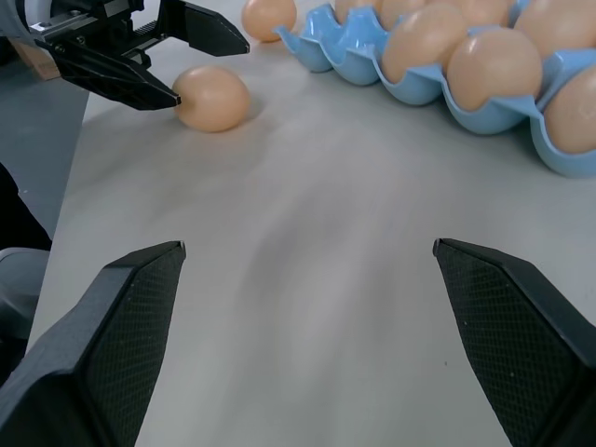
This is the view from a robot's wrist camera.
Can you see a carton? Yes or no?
yes

